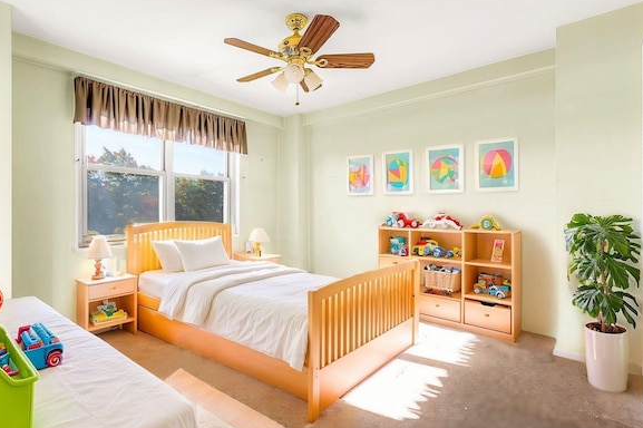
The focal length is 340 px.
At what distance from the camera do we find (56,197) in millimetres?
3161

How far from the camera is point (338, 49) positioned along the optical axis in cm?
306

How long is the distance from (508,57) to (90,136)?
4.19 m

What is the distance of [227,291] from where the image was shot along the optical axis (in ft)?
9.08

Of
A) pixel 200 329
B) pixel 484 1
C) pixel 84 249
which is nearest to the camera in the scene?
pixel 484 1

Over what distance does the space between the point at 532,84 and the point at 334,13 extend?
2101 mm

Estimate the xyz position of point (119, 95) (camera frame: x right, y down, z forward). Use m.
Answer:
(-2.04, -1.21, 3.50)

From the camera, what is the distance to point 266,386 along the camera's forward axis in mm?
2386

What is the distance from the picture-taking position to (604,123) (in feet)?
8.30

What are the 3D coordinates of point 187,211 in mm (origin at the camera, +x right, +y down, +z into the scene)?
(-1654, -35, 4264)

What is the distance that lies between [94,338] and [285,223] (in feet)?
12.1

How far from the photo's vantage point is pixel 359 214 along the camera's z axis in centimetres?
460

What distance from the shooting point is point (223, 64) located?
3.39m

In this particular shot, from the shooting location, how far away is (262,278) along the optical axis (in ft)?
10.4

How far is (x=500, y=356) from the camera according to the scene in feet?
9.24

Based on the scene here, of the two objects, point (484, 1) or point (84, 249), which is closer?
point (484, 1)

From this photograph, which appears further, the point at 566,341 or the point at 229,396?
the point at 566,341

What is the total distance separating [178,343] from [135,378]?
2011 mm

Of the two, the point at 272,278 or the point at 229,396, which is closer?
the point at 229,396

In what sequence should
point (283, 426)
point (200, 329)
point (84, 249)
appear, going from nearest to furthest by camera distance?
1. point (283, 426)
2. point (200, 329)
3. point (84, 249)

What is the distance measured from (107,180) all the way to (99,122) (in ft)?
1.93

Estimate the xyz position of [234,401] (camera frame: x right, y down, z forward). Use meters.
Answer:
(-0.55, 1.20, 2.20)

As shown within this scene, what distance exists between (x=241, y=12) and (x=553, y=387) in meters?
3.45
